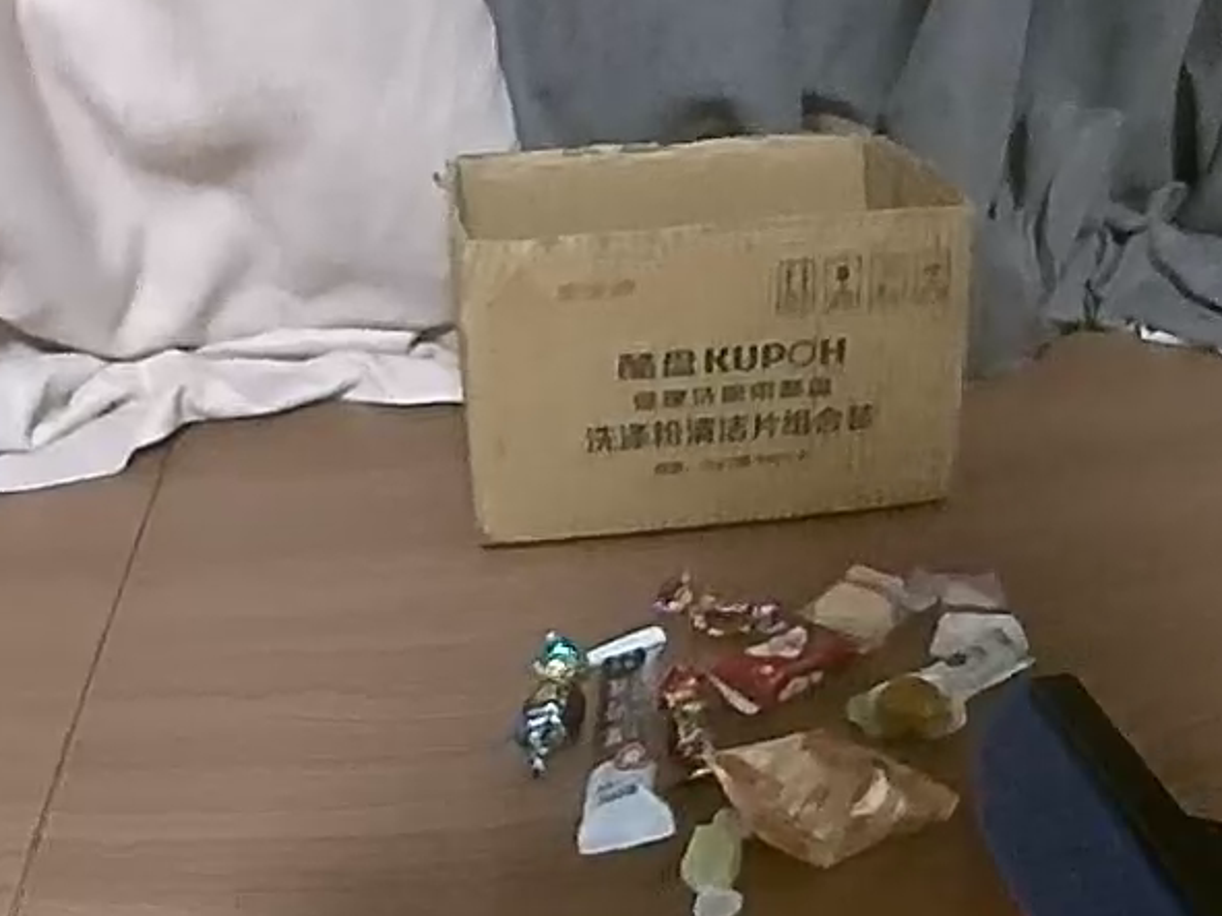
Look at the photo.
Question: How wide must the gripper open to fit around the cardboard box at (x=724, y=329), in millimetres?
Answer: 224 mm

Question: Tell me how far into the scene the cardboard box at (x=724, y=329) sits, measured from the camera. (in millimetres)
Answer: 535 mm

